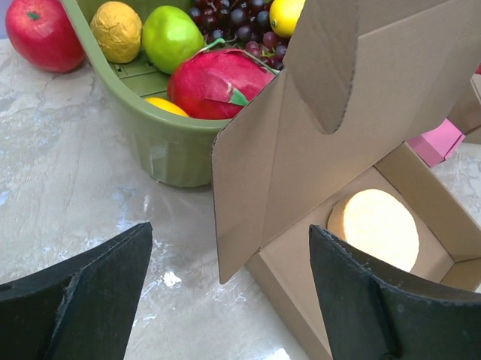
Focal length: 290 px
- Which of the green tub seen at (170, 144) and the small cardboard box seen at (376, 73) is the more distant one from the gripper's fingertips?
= small cardboard box
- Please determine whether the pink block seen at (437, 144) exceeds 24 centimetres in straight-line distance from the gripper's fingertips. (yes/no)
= Yes
